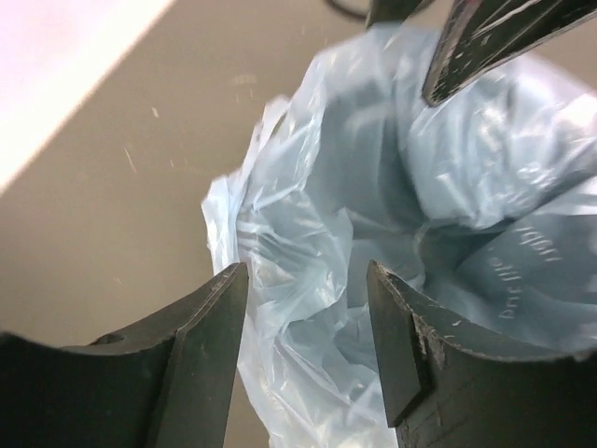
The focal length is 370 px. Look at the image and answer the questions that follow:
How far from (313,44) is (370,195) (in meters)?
0.34

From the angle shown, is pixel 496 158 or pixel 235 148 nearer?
pixel 496 158

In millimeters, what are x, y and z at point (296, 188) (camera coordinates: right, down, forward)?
(-4, -20, 196)

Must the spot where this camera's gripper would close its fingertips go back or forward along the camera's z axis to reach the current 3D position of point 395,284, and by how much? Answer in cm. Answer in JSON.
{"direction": "back", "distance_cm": 3.4}

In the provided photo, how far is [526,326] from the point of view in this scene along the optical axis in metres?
0.23

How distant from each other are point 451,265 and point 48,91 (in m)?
0.60

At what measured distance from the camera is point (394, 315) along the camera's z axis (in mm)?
99

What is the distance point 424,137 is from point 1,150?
59.2 cm

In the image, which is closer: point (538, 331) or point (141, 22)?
point (538, 331)

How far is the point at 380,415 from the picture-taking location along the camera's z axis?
0.581 feet

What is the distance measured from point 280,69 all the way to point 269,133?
371mm

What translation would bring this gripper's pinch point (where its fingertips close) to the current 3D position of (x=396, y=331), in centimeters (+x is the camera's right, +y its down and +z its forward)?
(2.4, 0.9, -5.2)

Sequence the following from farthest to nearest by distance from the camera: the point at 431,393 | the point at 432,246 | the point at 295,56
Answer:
the point at 295,56 > the point at 432,246 > the point at 431,393

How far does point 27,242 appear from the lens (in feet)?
1.60

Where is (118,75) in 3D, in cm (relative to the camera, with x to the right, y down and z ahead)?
(-28.6, -23.1, 55.7)

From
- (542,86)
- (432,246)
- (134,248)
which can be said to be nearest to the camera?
(542,86)

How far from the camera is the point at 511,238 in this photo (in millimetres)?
232

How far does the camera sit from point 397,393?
97mm

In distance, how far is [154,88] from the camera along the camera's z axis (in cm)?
54.2

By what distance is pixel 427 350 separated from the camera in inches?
2.93

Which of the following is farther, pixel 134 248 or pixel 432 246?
pixel 134 248

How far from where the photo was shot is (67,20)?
0.51 m

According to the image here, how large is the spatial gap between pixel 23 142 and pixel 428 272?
0.59 m

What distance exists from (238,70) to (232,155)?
0.458 ft

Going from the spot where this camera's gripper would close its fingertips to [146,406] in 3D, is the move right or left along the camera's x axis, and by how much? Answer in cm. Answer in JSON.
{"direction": "left", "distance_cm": 2.7}

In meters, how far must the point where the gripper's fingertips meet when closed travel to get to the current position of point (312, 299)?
0.06

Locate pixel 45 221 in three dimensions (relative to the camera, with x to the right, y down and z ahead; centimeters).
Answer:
(-35.4, -0.4, 49.4)
